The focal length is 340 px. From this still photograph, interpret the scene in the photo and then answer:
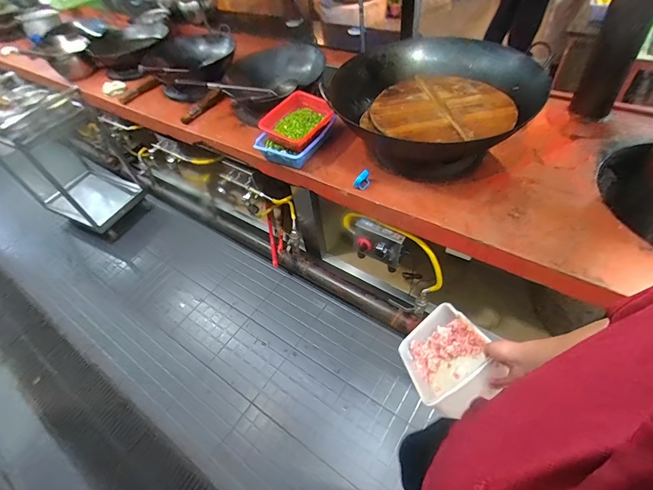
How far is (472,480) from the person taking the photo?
0.33m

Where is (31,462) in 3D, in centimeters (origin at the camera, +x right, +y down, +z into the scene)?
(-129.9, 95.9, 151.7)

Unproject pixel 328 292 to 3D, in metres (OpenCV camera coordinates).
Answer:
(0.012, 0.237, 1.728)

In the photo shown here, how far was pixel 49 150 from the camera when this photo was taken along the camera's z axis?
2.22m

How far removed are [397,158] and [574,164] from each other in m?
0.59

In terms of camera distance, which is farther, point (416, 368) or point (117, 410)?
point (117, 410)

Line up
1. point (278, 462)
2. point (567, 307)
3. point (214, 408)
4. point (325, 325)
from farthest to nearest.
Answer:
1. point (325, 325)
2. point (214, 408)
3. point (278, 462)
4. point (567, 307)

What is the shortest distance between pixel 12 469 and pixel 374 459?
4.823 ft

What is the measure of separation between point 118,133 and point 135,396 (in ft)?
4.98

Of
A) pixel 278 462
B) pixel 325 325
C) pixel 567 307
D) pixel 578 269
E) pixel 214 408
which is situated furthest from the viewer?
pixel 325 325

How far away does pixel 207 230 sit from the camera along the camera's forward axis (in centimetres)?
224.3

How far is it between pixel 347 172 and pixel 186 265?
1.28 m

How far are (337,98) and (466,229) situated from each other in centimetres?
67.9

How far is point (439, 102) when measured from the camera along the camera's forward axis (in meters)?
1.16

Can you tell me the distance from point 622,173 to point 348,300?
3.723 ft

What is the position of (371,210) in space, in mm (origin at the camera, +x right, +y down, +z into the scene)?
(160, -122, 1213)

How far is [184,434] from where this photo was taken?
1.43 meters

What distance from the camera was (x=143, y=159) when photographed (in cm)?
226.1

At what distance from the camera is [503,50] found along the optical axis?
1177 millimetres

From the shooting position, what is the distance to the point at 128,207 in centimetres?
229.4

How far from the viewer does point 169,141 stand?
5.959ft

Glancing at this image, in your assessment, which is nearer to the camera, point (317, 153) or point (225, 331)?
point (317, 153)

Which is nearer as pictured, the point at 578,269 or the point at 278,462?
the point at 578,269
